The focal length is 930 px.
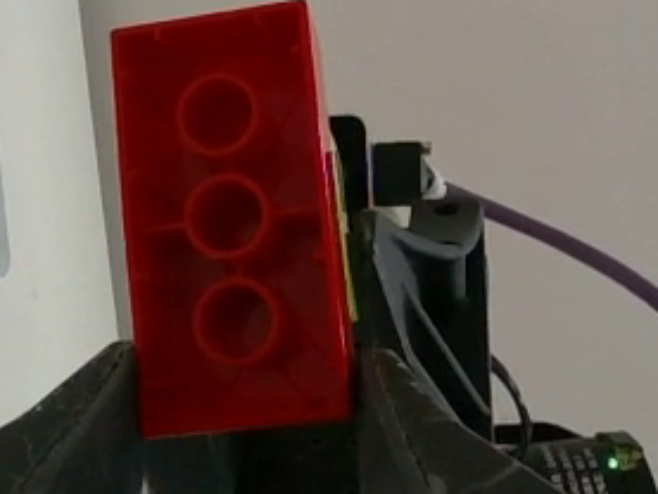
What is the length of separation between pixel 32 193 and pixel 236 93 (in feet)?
1.756

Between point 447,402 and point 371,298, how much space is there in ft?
0.228

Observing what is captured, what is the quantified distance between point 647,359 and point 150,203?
736 mm

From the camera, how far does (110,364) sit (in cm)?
13.1

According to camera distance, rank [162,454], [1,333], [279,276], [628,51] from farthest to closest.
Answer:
[628,51], [1,333], [162,454], [279,276]

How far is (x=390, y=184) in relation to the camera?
32.6 centimetres

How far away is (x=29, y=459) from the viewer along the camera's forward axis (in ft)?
0.306

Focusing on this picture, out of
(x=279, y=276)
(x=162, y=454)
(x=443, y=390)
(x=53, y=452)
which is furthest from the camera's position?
(x=443, y=390)

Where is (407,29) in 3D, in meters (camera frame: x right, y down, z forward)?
(0.072, -0.200, 0.862)

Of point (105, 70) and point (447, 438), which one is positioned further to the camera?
point (105, 70)

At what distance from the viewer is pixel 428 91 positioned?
851 mm

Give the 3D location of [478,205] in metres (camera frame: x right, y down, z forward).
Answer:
(0.045, -0.012, 0.281)

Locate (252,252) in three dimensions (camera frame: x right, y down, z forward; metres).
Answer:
(-0.011, 0.001, 0.140)

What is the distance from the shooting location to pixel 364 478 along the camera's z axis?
0.133 m

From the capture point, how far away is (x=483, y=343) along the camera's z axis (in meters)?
0.270

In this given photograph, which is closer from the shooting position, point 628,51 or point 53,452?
point 53,452

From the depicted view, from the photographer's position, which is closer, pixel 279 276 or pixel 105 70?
pixel 279 276

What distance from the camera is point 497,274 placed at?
82.6 centimetres

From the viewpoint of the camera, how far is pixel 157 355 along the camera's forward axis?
142 mm

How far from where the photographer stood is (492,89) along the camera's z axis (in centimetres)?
84.8

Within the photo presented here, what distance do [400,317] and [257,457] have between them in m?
0.055

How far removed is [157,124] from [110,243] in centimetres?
69.0

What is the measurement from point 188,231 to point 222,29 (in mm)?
33
